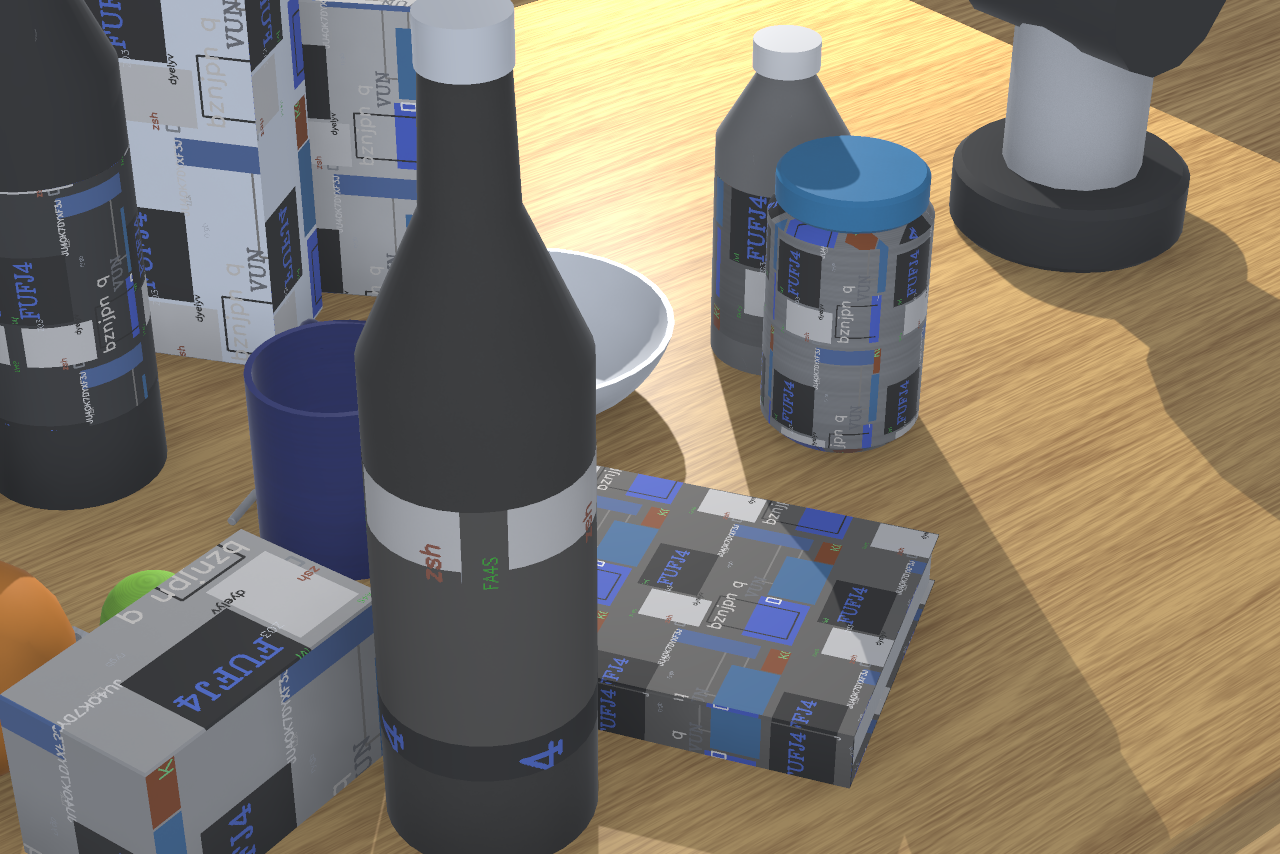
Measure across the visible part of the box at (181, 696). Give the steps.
True size ≈ 9.7 cm
Opposite edges: (122, 610), (280, 840)
Size in pixels = sqrt((280 - 122)^2 + (840 - 610)^2) = 279 px
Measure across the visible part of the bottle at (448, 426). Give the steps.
True size ≈ 7.4 cm
Opposite edges: (359, 428), (595, 425)
Size in pixels = sqrt((595 - 359)^2 + (428 - 425)^2) = 236 px
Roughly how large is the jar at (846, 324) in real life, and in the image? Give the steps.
True size ≈ 13.7 cm
Opposite edges: (841, 452), (854, 136)
Size in pixels = sqrt((854 - 841)^2 + (452 - 136)^2) = 316 px
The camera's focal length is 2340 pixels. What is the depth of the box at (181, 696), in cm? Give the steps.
Distance = focal length * true size / size in pixels = 2340 * 9.7 / 279 = 81.4 cm
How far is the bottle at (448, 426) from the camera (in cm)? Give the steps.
Distance = focal length * true size / size in pixels = 2340 * 7.4 / 236 = 73.4 cm
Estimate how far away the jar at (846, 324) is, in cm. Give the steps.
Distance = focal length * true size / size in pixels = 2340 * 13.7 / 316 = 101.4 cm
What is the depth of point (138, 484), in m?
1.00
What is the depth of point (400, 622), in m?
0.76
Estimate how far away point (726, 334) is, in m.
1.08
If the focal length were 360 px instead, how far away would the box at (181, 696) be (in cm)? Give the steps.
Distance = focal length * true size / size in pixels = 360 * 9.7 / 279 = 12.5 cm
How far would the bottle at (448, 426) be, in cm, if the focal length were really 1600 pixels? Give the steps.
Distance = focal length * true size / size in pixels = 1600 * 7.4 / 236 = 50.2 cm
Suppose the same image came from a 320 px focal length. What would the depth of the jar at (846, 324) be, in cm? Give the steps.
Distance = focal length * true size / size in pixels = 320 * 13.7 / 316 = 13.9 cm
